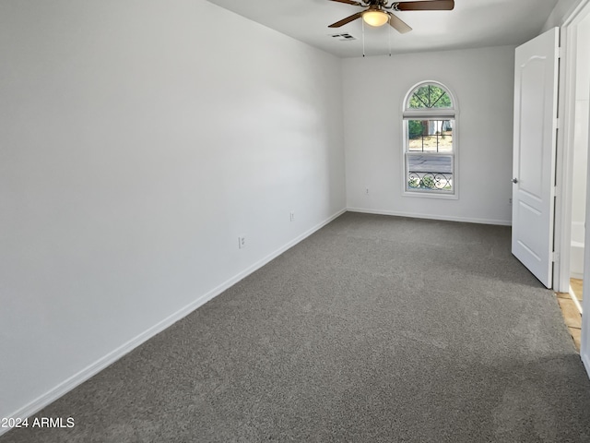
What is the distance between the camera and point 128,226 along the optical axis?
294cm

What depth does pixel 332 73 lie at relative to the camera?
627cm

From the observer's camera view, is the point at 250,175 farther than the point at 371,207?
No

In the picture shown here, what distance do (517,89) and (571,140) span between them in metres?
1.01

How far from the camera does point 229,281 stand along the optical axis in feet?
13.3

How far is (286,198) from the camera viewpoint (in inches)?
201

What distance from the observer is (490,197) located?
6074 mm

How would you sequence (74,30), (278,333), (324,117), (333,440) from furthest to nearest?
(324,117)
(278,333)
(74,30)
(333,440)

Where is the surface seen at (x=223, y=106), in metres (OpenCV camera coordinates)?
(-0.64, -1.02, 3.86)

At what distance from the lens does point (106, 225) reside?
277 cm

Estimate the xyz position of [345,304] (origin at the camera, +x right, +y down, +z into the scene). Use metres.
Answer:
(0.42, 0.68, 3.60)

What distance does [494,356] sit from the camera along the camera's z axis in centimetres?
273

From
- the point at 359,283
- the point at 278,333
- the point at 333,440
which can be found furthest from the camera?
the point at 359,283

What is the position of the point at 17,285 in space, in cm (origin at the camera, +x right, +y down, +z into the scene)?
(-145, 34, 228)

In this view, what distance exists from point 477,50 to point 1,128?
5.60 metres

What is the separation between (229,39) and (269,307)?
2.38 metres

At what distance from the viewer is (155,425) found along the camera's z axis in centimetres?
223

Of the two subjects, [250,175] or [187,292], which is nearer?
[187,292]

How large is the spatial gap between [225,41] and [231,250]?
1.88 m

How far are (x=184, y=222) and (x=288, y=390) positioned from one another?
1615 mm

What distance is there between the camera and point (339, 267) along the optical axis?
177 inches

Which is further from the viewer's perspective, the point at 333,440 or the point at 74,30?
the point at 74,30

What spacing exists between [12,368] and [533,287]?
387cm
